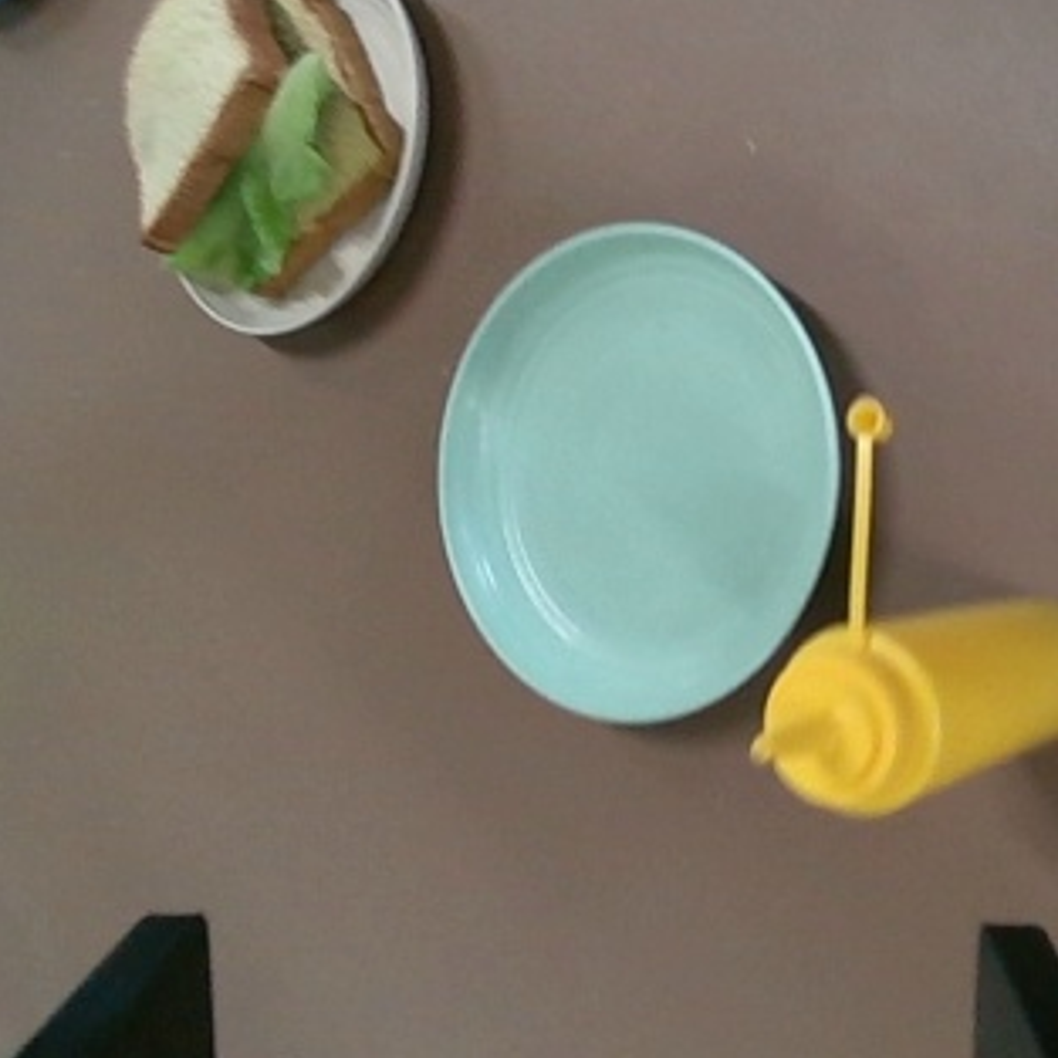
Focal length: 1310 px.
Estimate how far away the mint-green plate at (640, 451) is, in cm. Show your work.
Actual span ≈ 19.7 cm
Edges: (640, 224), (640, 721)
Apparent span = 721 - 224 = 497 px
Depth = focal length · actual span / apparent span = 1310 · 19.7 / 497 = 51.9 cm
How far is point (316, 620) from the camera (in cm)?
65.8
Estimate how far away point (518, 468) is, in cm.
57.3
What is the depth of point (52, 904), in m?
0.783
